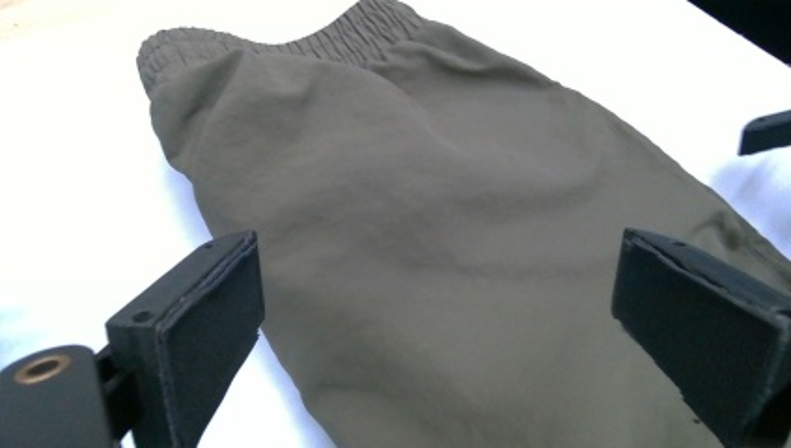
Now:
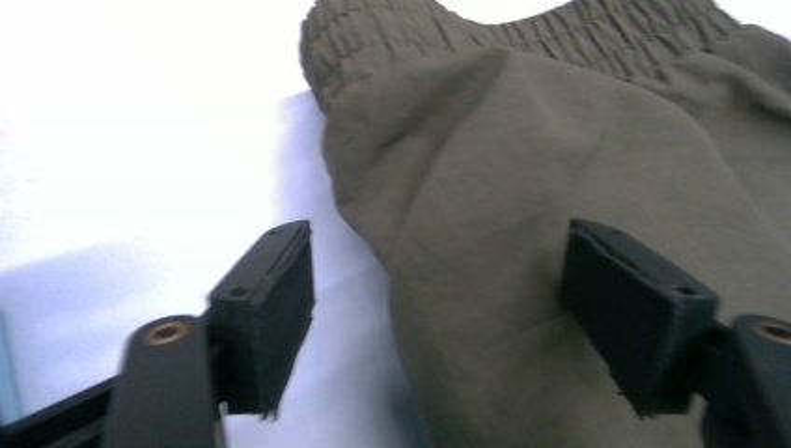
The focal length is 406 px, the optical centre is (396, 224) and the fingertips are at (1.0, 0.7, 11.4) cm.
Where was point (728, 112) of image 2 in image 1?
[431, 74]
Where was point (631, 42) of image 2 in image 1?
[367, 40]
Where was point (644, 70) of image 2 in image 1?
[374, 56]
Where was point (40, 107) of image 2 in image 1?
out of view
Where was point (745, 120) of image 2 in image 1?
[443, 77]
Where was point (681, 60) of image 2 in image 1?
[392, 46]
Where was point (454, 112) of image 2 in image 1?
[220, 89]
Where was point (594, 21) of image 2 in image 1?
[345, 32]
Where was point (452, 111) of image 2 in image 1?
[219, 89]
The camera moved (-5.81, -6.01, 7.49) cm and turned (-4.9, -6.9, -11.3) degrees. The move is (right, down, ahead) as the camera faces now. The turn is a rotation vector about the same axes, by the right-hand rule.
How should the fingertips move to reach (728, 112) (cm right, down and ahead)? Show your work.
In image 1: (431, 74)
Lens distortion: small
With the camera's turn undone = (431, 74) rotated by (4.9, 6.9, 11.3) degrees = (517, 45)
Shift in x = 517 - 728 = -211 px
Pixels from centre = 517 - 396 = 121 px
Depth = (focal length × move right - pixels from centre × move ahead) / shift = (406 × (-5.81) - 121 × 7.49) / (-211) = (-2358.86 - 906.29) / (-211) = -3265.15 / (-211) = 15.5 cm
Right of the camera = (x - centre x) × depth / focal length = (728 - 396) × 15.5 / 406 = 12.7 cm
Down from the camera = (y - centre y) × depth / focal length = (112 - 224) × 15.5 / 406 = -4.3 cm
Offset = (right, down, depth) - fingertips = (12.7, -4.3, 15.5) - (1.0, 0.7, 11.4) = (11.7, -5.0, 4.1) cm
Between the fingers? no
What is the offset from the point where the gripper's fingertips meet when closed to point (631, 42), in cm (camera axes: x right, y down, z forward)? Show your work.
In image 1: (367, 40)
Lens distortion: small
With the camera's turn undone = (367, 40) rotated by (4.9, 6.9, 11.3) degrees = (457, -2)
Shift in x = 457 - 631 = -174 px
Pixels from centre = 457 - 396 = 61 px
Depth = (focal length × move right - pixels from centre × move ahead) / shift = (406 × (-5.81) - 61 × 7.49) / (-174) = (-2358.86 - 456.89) / (-174) = -2815.75 / (-174) = 16.2 cm
Right of the camera = (x - centre x) × depth / focal length = (631 - 396) × 16.2 / 406 = 9.4 cm
Down from the camera = (y - centre y) × depth / focal length = (42 - 224) × 16.2 / 406 = -7.3 cm
Offset = (right, down, depth) - fingertips = (9.4, -7.3, 16.2) - (1.0, 0.7, 11.4) = (8.4, -8.0, 4.8) cm
Between the fingers? no
